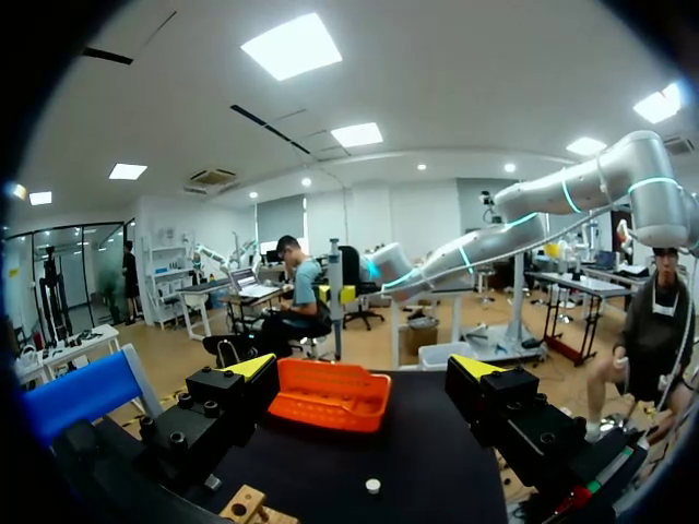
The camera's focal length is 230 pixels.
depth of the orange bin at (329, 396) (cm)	54
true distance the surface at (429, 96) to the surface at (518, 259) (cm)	187
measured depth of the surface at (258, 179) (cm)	391
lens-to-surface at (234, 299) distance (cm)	185
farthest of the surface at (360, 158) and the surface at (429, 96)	surface at (360, 158)
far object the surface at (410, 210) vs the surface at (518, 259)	surface at (410, 210)
